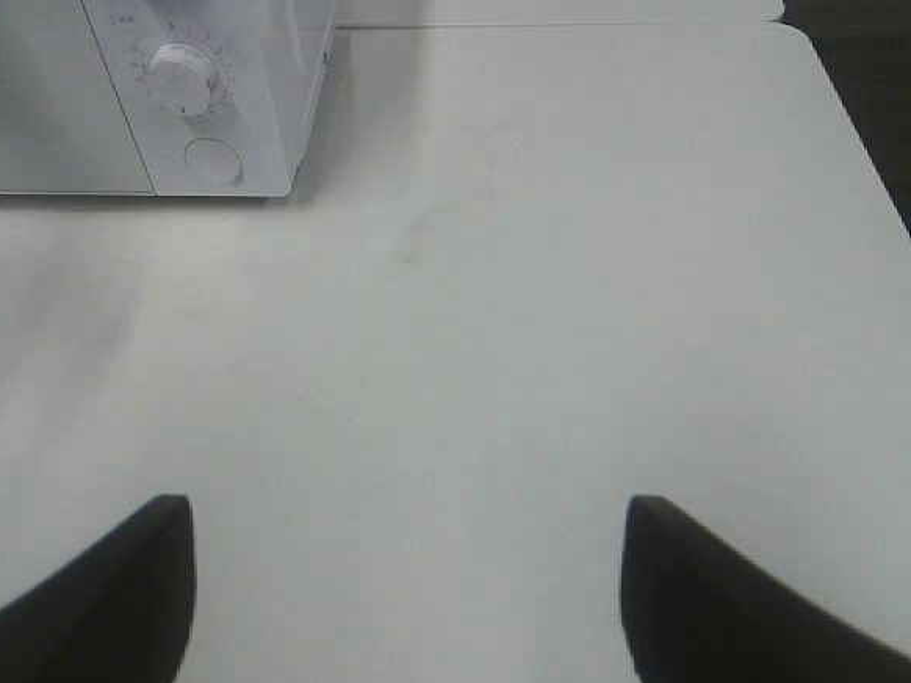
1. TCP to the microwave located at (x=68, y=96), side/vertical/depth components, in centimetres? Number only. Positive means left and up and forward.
(+19.6, +4.4, +39.8)
